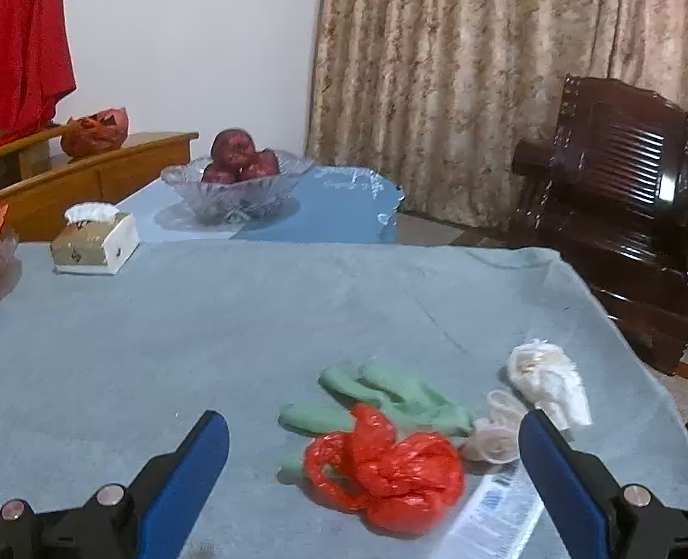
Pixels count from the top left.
What's the z-distance of the blue-grey tablecloth @ x=148, y=378 from the camera? Report lengths in millimetres.
Roughly 300 mm
What's the z-distance of the point at x=482, y=232 from the camera? Report lengths in millimetres.
Roughly 2092 mm
What's the z-distance of the crumpled red plastic bag @ x=388, y=472 from the camera? Report lengths in millimetres.
Roughly 182 mm
What's the z-distance of the tissue box @ x=95, y=241 from the camera? Report lengths in millimetres.
Roughly 445 mm
What's the z-distance of the point at x=605, y=181 from the camera? Report lengths in millimetres.
Roughly 1455 mm
What's the z-distance of the white crumpled tissue @ x=546, y=378 from the camera? Report lengths in millimetres.
Roughly 265 mm
